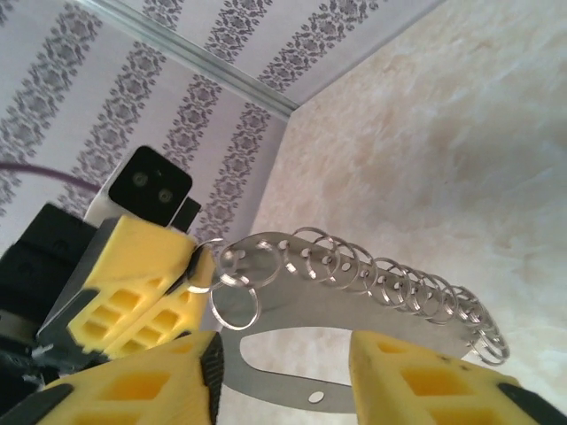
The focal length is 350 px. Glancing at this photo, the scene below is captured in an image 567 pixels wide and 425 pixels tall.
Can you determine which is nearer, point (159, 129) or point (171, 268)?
point (171, 268)

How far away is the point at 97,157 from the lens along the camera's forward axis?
0.695 meters

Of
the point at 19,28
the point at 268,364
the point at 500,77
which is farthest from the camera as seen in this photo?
the point at 19,28

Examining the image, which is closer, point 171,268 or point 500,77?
point 171,268

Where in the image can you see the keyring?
(322, 264)

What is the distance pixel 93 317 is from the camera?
13.4 centimetres

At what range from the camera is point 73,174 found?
67.5cm

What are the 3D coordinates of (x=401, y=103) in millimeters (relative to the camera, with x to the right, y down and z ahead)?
(151, -145, 443)

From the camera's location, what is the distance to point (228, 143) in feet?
2.677

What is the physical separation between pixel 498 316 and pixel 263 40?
63.6 centimetres

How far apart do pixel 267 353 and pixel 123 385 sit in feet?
1.522

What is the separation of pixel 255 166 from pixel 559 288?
68.9 centimetres

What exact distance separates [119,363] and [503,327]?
0.817 feet

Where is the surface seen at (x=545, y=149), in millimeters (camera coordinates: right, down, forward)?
(194, -50, 256)

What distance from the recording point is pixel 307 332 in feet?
1.427

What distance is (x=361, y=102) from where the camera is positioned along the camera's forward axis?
542mm

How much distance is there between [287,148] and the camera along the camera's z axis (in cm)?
76.7

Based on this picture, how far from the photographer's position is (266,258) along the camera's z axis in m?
0.128
